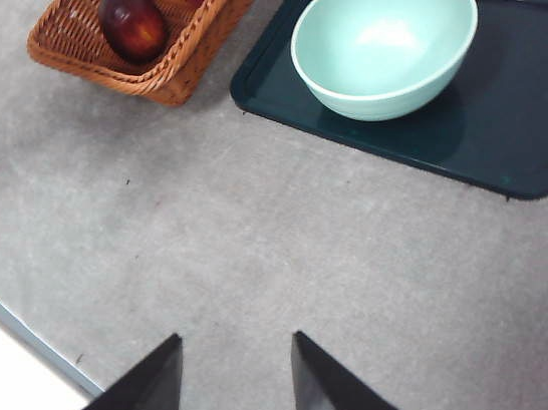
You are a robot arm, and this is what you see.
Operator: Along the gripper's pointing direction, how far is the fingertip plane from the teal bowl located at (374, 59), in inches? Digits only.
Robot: 11.4
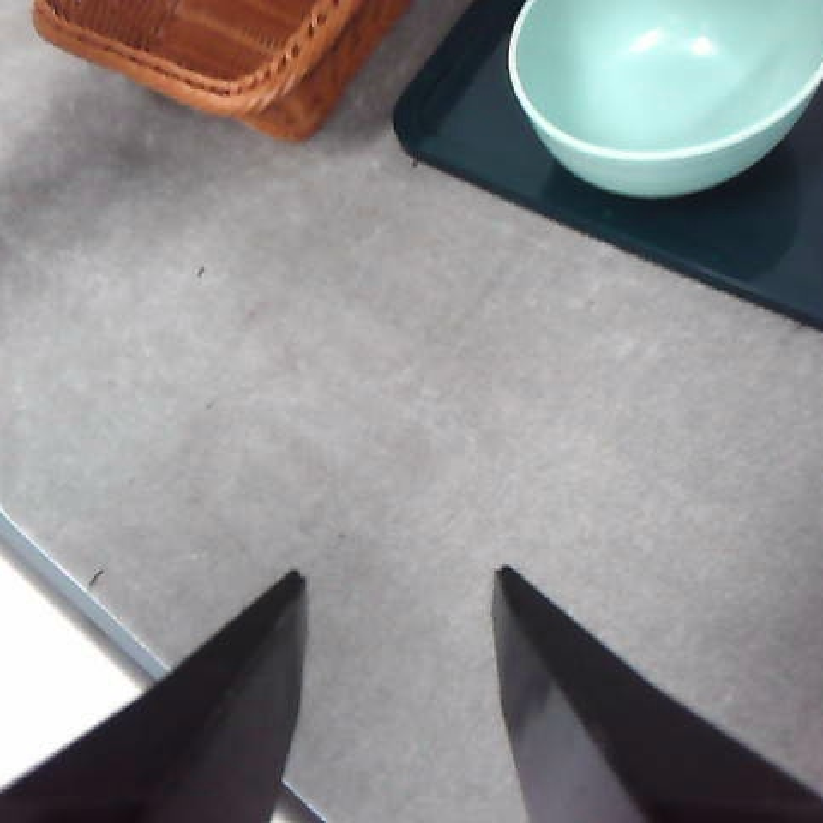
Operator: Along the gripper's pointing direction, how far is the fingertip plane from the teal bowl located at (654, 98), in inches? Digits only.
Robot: 10.8
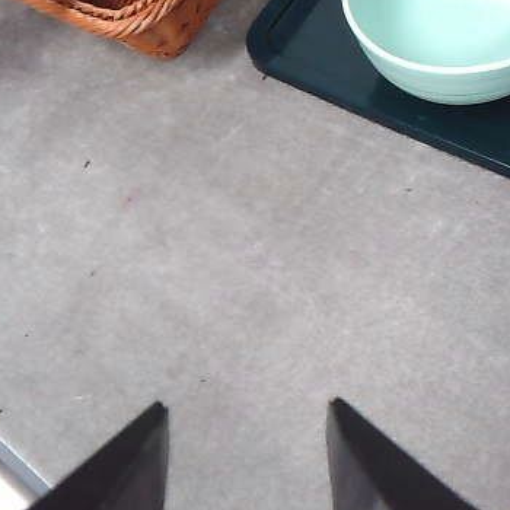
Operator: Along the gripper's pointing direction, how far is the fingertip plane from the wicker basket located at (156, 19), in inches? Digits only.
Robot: 11.0
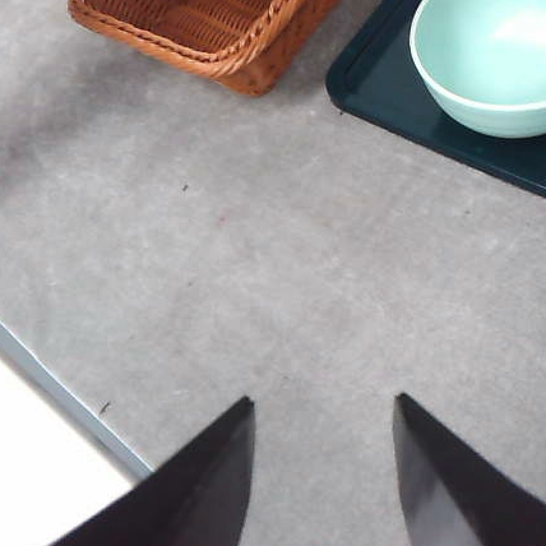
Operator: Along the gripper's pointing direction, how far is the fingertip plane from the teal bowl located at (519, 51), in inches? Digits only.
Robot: 11.4
